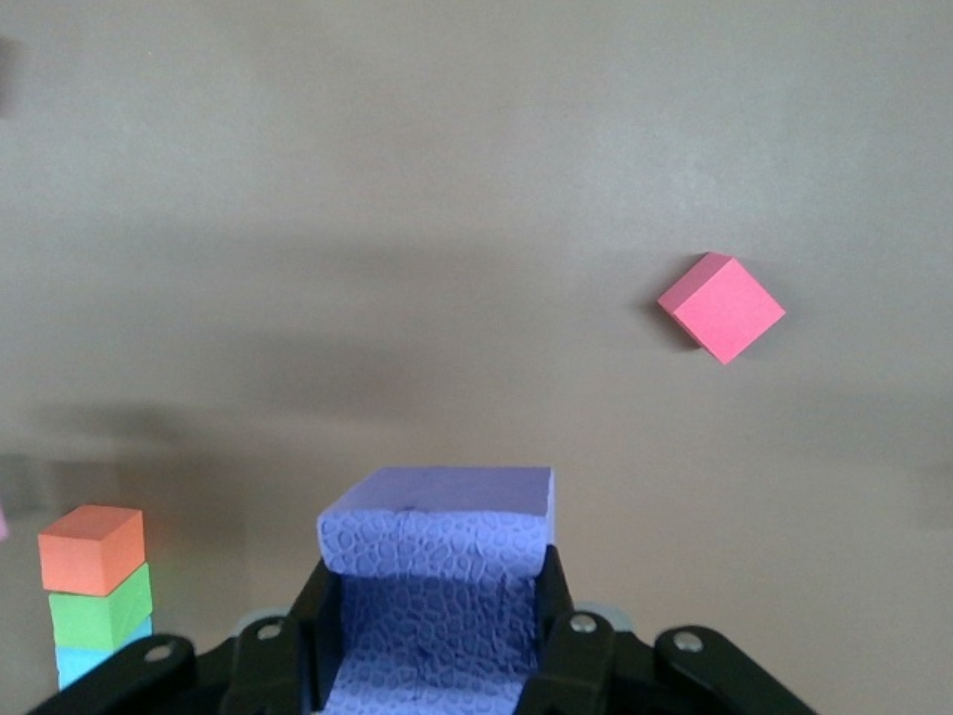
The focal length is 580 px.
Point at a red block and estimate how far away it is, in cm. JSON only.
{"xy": [88, 556], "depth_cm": 51.8}
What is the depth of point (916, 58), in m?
0.43
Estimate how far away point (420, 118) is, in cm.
47.2
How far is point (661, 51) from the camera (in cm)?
44.6
